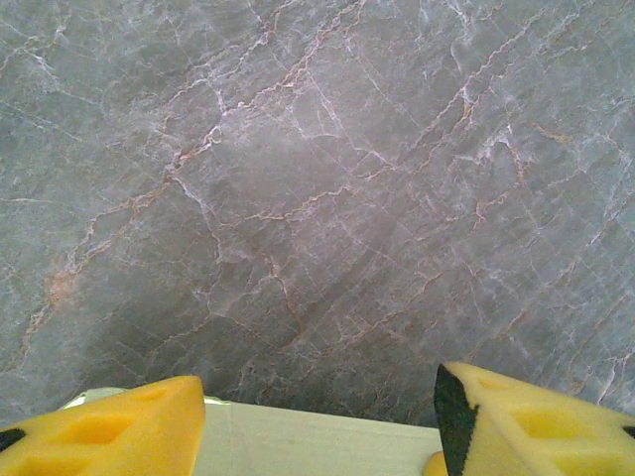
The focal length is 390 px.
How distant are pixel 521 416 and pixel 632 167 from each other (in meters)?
0.228

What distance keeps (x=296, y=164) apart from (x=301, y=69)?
0.039 metres

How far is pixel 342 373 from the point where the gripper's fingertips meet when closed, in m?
0.106

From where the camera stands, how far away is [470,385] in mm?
78

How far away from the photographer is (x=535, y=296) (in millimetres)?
220

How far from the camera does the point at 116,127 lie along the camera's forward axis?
0.149m

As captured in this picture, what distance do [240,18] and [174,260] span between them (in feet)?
0.333

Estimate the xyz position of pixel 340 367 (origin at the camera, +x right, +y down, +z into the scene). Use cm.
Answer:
(1.4, 6.4, 19.3)

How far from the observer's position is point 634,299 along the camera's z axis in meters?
0.243

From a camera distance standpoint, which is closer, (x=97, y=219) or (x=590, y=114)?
(x=97, y=219)

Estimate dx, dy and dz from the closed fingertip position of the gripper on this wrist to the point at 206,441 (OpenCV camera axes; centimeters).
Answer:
(-3.6, 3.2, 3.4)

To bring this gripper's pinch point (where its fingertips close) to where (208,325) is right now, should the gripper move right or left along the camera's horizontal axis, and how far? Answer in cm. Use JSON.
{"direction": "left", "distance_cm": 4.7}

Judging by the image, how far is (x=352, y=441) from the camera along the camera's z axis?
0.143 metres

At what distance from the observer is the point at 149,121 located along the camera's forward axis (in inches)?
5.97

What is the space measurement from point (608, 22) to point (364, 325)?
0.205 metres

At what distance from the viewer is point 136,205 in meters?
0.155

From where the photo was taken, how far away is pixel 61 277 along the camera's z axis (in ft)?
0.497

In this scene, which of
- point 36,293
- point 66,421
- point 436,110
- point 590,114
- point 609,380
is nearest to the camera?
point 66,421

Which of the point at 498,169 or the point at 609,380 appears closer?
the point at 498,169

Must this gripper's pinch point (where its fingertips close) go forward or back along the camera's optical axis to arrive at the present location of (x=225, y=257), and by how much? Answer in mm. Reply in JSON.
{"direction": "forward", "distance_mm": 75}

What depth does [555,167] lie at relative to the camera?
0.689 feet

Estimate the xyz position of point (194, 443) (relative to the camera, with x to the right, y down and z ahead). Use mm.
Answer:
(-27, 47, 89)

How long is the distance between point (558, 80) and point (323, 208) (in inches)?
5.63

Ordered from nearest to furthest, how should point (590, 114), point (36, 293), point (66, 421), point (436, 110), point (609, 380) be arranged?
1. point (66, 421)
2. point (36, 293)
3. point (436, 110)
4. point (590, 114)
5. point (609, 380)

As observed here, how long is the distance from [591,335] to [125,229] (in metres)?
0.268

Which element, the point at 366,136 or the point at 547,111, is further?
the point at 547,111

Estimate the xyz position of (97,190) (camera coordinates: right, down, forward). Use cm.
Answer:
(-8.3, -1.9, 15.0)
